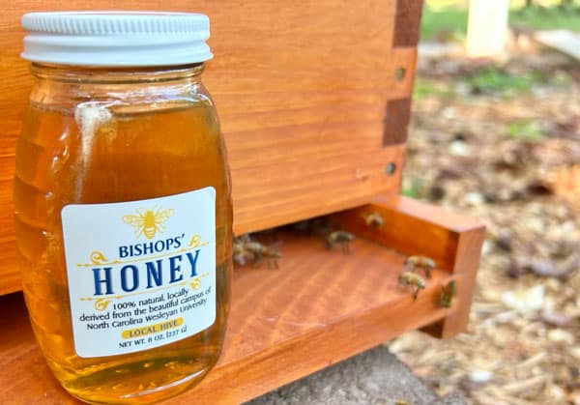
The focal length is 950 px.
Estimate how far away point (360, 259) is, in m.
0.448
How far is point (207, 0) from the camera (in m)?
0.357
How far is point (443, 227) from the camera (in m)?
0.434
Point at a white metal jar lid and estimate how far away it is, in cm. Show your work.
Position in the image: (115, 39)
Endpoints: (24, 39), (206, 39)
Size in pixels = 206 − 24 = 182 px
Physical size ≈ 5.4 cm
Distance = focal length × physical size / size in pixels = 950 × 5.4 / 182 = 28.2 cm
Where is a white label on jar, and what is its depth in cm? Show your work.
Position in the image: (140, 271)
Endpoints: (76, 352), (210, 188)
Size in pixels = √((210 − 76)² + (352 − 188)²) = 212 px
Physical size ≈ 6.9 cm
Distance = focal length × physical size / size in pixels = 950 × 6.9 / 212 = 30.9 cm
